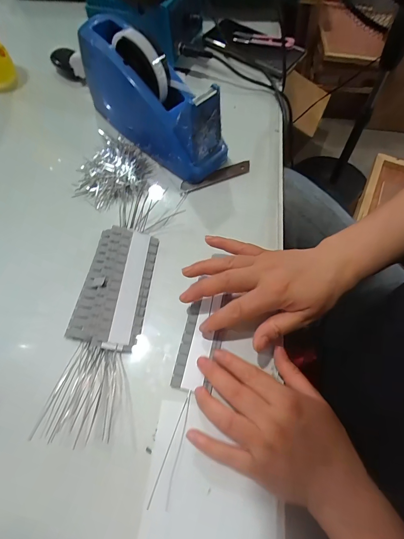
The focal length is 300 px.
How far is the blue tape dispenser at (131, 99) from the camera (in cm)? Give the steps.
Edges: (79, 50), (227, 154)
Actual size ≈ 22.8 cm
Apparent size = √((227 - 79)² + (154 - 50)²) = 181 px
Depth = focal length · actual size / apparent size = 300 · 22.8 / 181 = 37.8 cm
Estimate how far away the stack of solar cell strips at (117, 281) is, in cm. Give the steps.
Edges: (133, 231), (99, 346)
Actual size ≈ 12.9 cm
Apparent size = √((133 - 99)² + (346 - 231)²) = 120 px
Depth = focal length · actual size / apparent size = 300 · 12.9 / 120 = 32.2 cm
